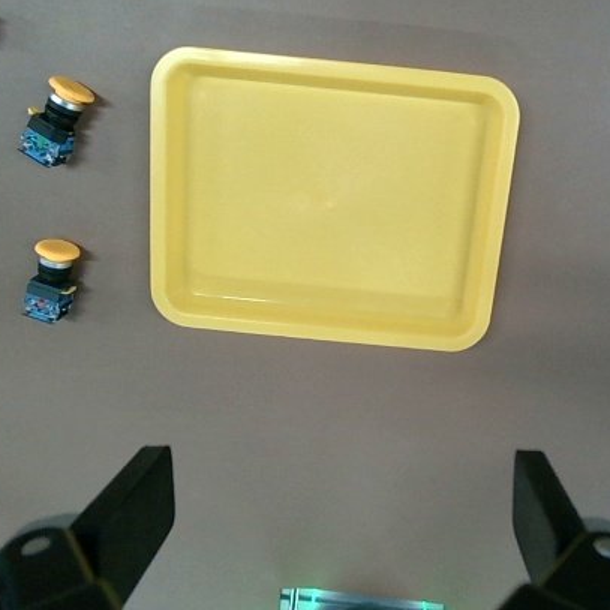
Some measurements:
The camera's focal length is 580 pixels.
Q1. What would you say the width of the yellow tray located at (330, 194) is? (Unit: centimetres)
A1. Somewhere near 33.2 cm.

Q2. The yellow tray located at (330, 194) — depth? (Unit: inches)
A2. Looks like 22.4 in.

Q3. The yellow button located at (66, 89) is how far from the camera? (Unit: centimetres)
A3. Depth: 51.8 cm.

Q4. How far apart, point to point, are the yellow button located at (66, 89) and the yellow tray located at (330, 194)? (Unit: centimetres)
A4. Around 25.5 cm.

